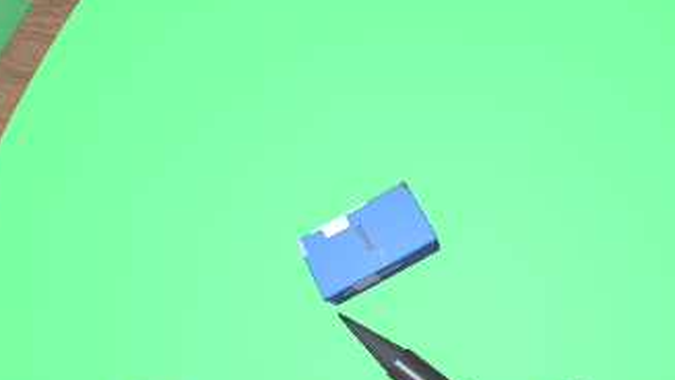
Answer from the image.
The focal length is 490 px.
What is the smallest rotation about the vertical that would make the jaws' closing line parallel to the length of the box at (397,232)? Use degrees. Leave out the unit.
26
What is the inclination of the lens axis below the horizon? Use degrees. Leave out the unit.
66
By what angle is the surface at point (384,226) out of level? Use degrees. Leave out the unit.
0
